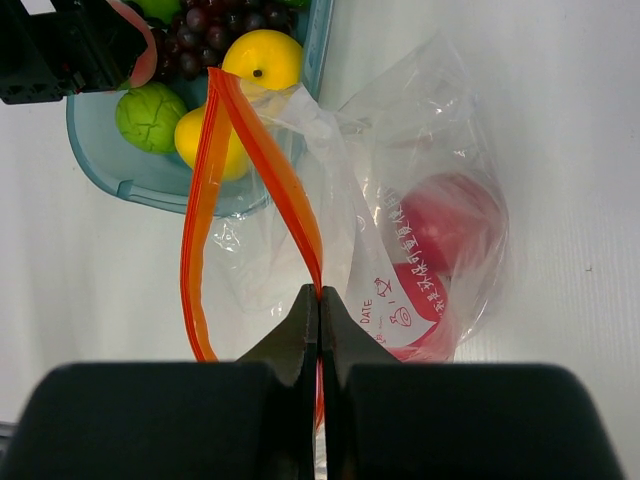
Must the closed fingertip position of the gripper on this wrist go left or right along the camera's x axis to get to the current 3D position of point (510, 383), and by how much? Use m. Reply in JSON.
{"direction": "right", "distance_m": 0.018}

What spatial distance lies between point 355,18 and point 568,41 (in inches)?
7.05

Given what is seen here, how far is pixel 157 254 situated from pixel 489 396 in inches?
18.47

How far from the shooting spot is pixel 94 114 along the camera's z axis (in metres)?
0.381

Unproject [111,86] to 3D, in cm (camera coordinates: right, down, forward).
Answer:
(-15.2, -11.3, 27.6)

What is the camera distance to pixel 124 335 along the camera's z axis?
479 mm

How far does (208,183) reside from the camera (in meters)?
0.176

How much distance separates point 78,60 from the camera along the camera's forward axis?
10.32 inches

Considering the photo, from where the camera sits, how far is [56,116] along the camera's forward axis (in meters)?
0.493

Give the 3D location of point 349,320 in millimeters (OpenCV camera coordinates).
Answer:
(7, 21, 106)

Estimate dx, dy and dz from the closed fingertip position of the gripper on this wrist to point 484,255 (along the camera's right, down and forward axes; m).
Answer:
(0.125, -0.011, 0.150)

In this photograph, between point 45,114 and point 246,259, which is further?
point 45,114

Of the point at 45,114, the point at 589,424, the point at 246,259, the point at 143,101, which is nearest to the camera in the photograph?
the point at 589,424

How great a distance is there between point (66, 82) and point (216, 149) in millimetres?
171

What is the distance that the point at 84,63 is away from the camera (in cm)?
26.4

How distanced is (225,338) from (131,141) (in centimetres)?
22.8

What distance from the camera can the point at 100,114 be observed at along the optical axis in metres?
0.386

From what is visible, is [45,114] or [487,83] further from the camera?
[45,114]

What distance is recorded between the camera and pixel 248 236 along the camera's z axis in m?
0.417

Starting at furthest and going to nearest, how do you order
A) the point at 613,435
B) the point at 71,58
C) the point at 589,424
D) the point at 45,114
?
the point at 45,114
the point at 613,435
the point at 71,58
the point at 589,424

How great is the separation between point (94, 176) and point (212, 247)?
13.2 centimetres

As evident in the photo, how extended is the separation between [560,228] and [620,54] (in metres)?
0.137

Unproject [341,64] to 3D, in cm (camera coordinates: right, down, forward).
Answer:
(1.6, -16.9, 36.6)

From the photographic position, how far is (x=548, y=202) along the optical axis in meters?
0.318

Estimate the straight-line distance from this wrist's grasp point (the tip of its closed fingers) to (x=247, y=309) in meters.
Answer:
0.293

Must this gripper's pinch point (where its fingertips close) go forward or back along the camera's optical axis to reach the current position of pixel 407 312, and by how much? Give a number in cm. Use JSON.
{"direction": "forward", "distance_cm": 9.4}

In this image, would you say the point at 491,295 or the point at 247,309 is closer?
the point at 491,295
